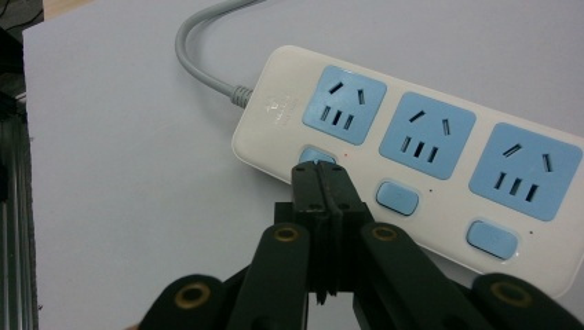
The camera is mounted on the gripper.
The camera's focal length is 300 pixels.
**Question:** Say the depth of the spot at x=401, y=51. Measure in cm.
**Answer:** 20.8 cm

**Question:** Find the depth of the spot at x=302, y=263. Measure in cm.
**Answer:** 6.3 cm

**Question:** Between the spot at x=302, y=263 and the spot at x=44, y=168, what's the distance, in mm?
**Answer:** 244 mm

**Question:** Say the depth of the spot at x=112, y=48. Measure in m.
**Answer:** 0.252 m

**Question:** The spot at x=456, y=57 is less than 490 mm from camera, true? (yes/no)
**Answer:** yes

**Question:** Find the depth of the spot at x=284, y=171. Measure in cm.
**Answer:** 15.9 cm

